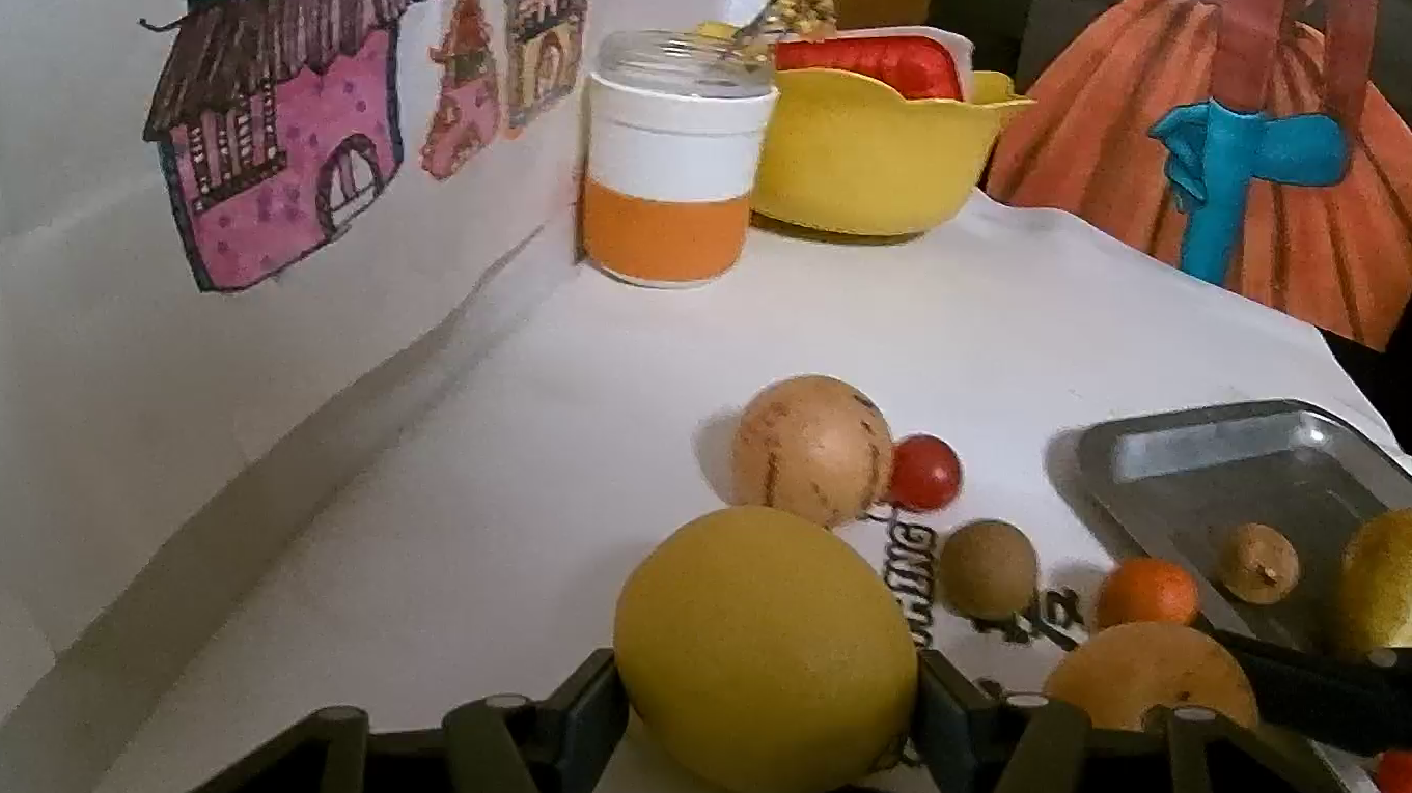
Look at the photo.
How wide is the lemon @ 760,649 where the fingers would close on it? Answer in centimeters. Something like 5.5 centimeters.
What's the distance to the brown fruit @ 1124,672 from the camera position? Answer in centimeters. Looks like 14.0 centimeters.
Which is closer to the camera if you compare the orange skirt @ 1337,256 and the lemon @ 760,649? The lemon is nearer.
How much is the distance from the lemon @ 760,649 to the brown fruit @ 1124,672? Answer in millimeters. It comes to 76 millimeters.
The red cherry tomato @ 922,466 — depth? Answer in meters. Estimated at 0.230 meters.
